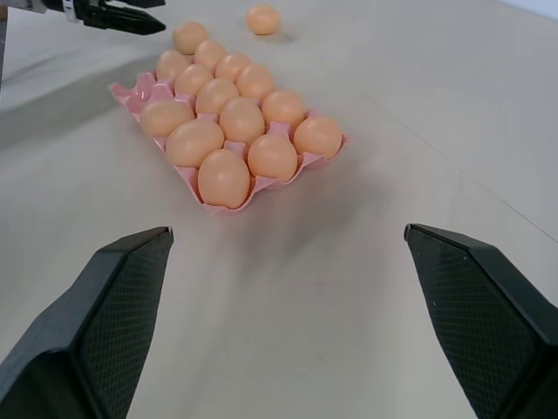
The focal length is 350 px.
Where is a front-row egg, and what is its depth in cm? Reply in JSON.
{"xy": [223, 175], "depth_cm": 25.6}
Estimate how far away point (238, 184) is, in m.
0.258
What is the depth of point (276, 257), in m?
0.253
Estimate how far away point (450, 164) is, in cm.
31.3
